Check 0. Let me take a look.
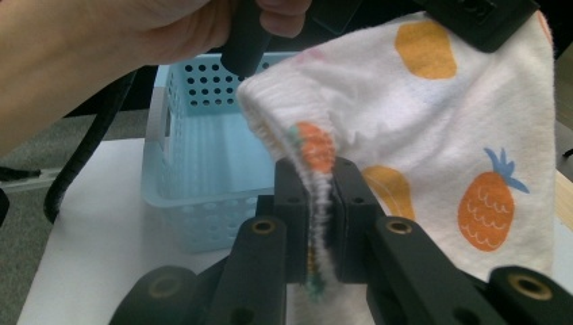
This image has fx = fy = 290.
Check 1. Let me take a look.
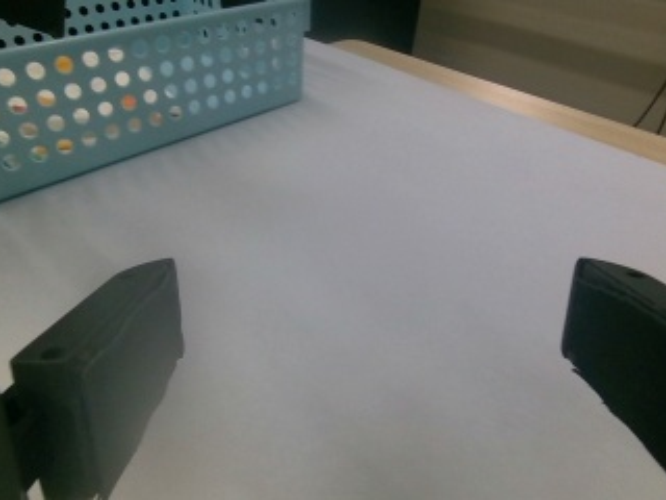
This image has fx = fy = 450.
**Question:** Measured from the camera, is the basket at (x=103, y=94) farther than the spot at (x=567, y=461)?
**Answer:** Yes.

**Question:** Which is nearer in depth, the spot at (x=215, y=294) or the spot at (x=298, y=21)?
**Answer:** The spot at (x=215, y=294).

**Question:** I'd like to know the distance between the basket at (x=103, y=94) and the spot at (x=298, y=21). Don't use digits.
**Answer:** One hundred fifty-five millimetres.

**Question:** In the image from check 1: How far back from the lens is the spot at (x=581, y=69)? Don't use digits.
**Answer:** One thousand two hundred forty-seven millimetres.

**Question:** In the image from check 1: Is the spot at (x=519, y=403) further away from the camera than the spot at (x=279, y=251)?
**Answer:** No.

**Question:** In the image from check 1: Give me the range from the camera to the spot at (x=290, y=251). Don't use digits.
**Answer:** Two hundred forty-two millimetres.

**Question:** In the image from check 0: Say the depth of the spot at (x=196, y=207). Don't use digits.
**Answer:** Two hundred millimetres.

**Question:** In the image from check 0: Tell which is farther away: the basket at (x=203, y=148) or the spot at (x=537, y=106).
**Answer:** The basket at (x=203, y=148).

